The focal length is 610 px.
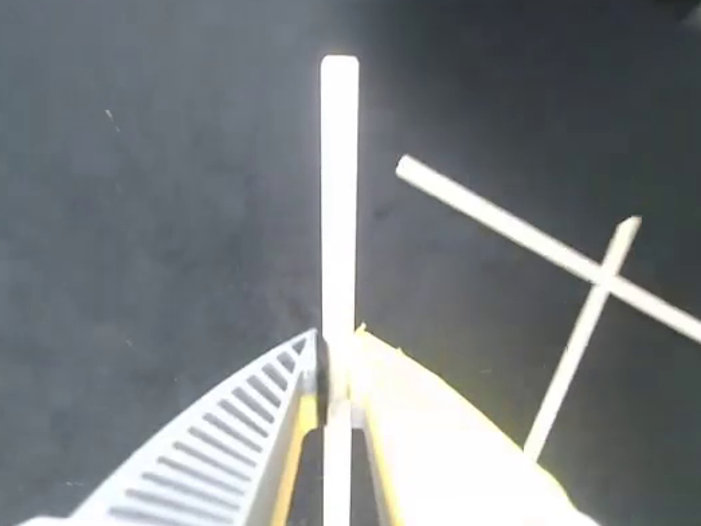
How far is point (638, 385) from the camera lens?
1.049 ft

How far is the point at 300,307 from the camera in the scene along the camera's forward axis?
0.305 meters

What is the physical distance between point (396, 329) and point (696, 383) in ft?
0.534

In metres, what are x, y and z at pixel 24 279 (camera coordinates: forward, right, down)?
(0.293, -0.154, 0.008)

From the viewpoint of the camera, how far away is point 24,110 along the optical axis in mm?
302

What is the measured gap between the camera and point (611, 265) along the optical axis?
326mm

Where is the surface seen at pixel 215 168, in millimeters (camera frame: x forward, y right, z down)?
(309, -68, -48)

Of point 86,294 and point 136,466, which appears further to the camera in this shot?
point 86,294

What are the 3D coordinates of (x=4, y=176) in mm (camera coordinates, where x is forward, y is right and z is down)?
(297, -167, -42)

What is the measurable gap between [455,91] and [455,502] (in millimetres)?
276

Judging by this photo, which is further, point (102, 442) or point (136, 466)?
point (102, 442)

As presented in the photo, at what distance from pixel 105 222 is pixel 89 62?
3.22 inches

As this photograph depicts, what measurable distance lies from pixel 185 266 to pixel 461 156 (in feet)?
0.502

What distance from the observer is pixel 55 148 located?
0.301 meters

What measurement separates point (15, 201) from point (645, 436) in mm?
336

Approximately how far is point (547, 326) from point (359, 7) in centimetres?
19.7

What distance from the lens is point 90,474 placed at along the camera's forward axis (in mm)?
287

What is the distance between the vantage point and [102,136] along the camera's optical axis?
0.304 meters

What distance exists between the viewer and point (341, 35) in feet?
1.062

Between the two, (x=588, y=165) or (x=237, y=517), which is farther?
(x=588, y=165)

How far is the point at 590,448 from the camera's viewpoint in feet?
1.027
